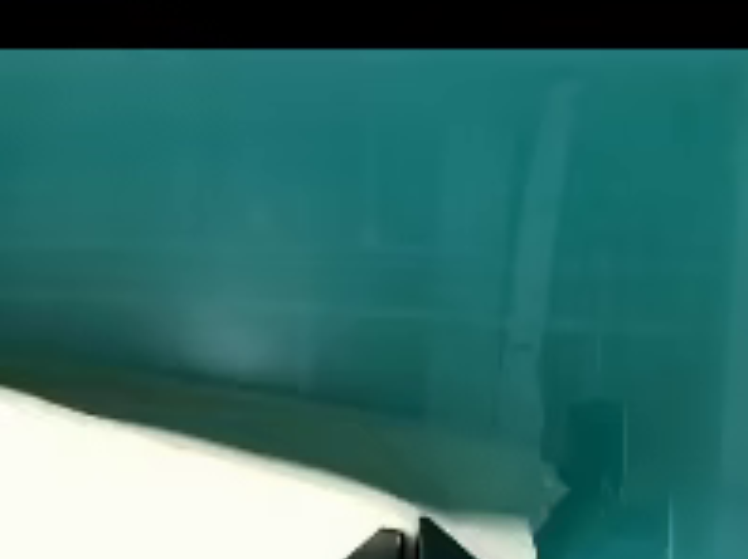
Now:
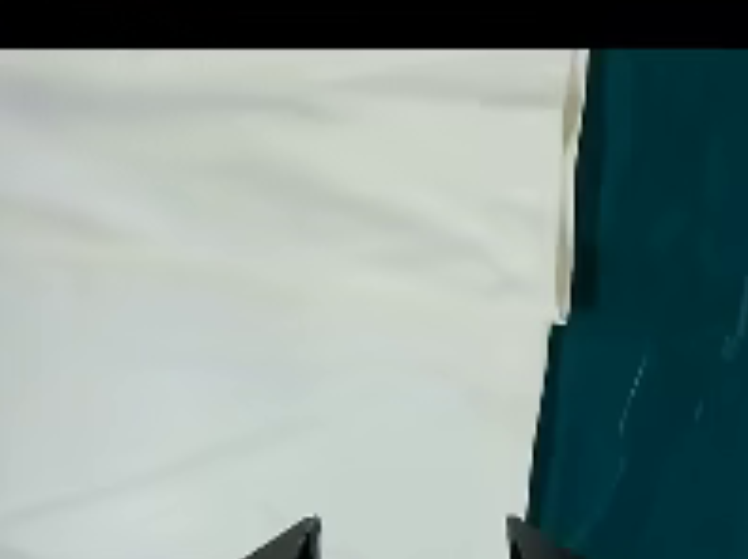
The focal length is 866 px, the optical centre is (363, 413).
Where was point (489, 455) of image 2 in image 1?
out of view
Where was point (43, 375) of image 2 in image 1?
out of view
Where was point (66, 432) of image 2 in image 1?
out of view
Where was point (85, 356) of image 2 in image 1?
out of view
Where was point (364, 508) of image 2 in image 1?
out of view
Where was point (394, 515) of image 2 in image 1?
out of view
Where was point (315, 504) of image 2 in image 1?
out of view
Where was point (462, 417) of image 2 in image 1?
out of view
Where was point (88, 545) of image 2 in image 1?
out of view
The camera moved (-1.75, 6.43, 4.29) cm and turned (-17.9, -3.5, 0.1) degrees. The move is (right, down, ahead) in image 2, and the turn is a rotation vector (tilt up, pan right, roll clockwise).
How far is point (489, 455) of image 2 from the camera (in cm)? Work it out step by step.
Same point in image 1: out of view, so can't triangulate
Estimated depth ≈ 36.7 cm
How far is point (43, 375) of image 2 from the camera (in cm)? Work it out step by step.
Same point in image 1: out of view, so can't triangulate
Estimated depth ≈ 41.5 cm
